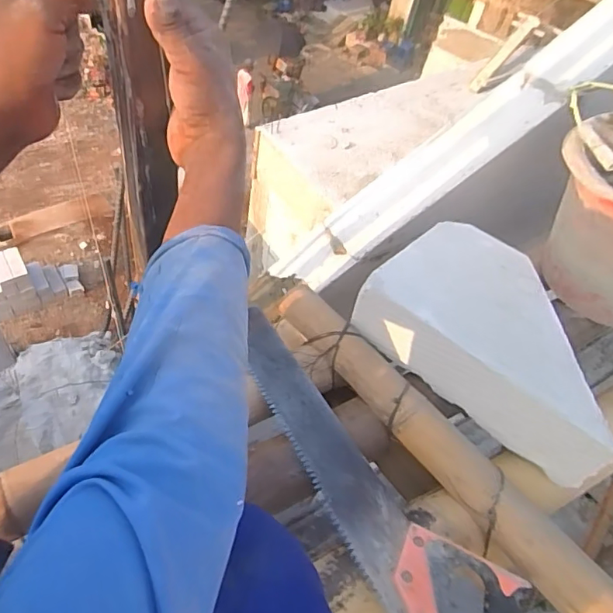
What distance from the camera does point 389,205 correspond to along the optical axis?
862mm

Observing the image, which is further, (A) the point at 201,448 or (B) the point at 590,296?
(B) the point at 590,296

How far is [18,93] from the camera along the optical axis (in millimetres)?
302

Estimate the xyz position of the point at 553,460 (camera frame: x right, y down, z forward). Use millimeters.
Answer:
(263, 170, 610)

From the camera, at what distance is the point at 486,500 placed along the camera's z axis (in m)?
0.586

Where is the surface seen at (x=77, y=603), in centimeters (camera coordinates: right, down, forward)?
(-8.5, 11.1, 17.6)

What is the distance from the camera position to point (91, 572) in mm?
187

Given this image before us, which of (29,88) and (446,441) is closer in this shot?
(29,88)

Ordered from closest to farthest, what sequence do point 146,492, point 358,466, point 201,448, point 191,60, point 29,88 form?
point 146,492 → point 201,448 → point 29,88 → point 191,60 → point 358,466

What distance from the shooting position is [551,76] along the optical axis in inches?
34.53

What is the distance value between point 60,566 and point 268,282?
0.698 metres

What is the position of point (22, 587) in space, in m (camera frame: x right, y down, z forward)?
(-0.113, 0.112, 0.184)

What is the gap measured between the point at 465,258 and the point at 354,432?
268mm

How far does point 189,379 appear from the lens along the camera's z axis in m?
0.270

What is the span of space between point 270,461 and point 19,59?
46.7 centimetres

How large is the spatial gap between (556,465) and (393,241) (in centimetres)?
39.1

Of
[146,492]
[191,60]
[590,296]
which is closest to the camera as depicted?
[146,492]

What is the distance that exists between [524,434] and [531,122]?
0.494 meters

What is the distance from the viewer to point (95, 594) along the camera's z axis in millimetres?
180

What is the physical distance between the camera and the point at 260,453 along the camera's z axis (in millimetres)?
597

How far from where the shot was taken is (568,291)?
32.25 inches

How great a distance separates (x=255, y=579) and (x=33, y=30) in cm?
37.1

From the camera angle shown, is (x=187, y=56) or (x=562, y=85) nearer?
(x=187, y=56)
